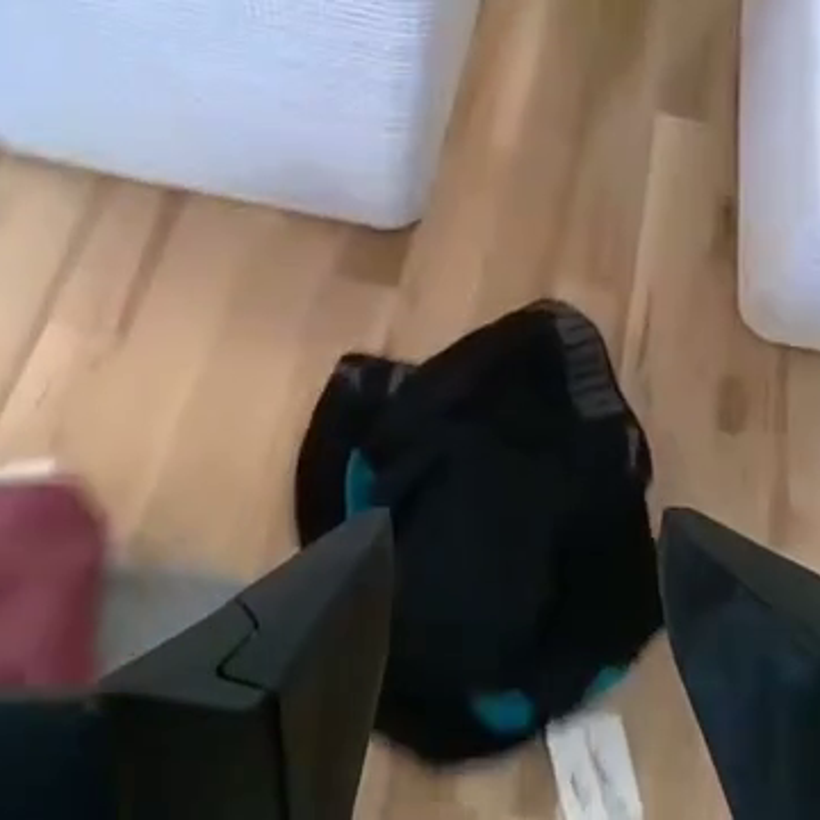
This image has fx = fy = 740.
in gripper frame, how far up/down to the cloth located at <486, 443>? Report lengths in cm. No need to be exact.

7 cm down

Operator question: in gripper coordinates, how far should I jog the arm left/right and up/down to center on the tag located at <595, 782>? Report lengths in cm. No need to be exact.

5 cm right and 21 cm down

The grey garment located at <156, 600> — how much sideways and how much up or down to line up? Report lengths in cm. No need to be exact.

14 cm left and 13 cm down

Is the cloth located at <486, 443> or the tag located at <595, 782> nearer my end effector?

the cloth

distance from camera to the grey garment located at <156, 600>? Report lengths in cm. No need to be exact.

about 32 cm

